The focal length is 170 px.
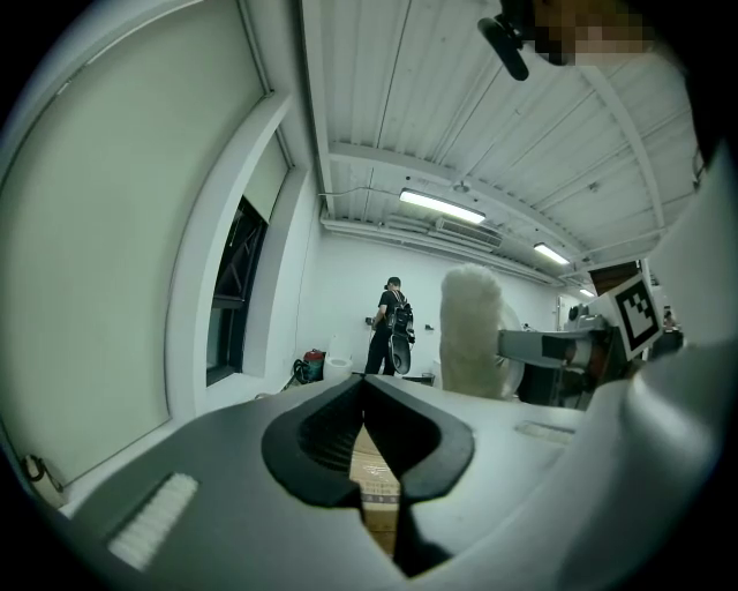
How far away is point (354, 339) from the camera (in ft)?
9.710

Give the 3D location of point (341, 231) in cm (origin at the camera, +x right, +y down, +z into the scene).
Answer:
(-45.2, -113.4, 304.6)

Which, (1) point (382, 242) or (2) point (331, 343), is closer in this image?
(2) point (331, 343)

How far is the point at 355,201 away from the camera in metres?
2.667

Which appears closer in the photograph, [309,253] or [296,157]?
[296,157]

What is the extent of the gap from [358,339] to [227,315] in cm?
206.7

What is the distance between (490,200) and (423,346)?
261.8cm

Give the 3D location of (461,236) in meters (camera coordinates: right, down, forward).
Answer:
(1.654, -1.002, 2.722)

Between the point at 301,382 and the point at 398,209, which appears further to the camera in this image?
the point at 398,209

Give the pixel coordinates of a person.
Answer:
(390,326)

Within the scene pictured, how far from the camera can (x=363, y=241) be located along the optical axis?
3.172 meters

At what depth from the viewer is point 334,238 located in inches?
122.12

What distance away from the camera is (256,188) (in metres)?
1.143

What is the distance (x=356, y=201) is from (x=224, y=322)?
2513 mm

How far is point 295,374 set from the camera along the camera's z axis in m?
2.352

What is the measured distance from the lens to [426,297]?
3.239 metres

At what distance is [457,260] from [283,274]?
3313 mm

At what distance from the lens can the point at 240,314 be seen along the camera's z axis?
1.366 meters
